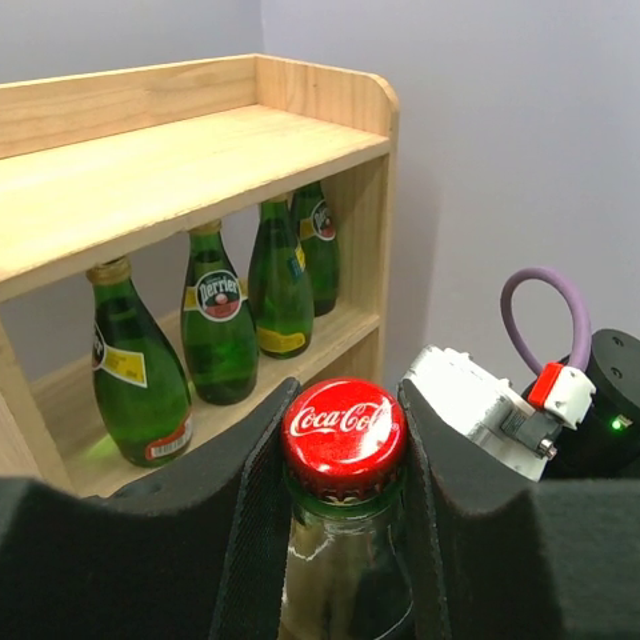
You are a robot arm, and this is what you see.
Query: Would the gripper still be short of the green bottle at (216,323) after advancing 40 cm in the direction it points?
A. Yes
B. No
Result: B
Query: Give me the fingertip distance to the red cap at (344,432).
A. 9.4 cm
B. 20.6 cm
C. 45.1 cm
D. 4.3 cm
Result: D
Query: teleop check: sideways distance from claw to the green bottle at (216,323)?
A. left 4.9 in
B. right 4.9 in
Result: A
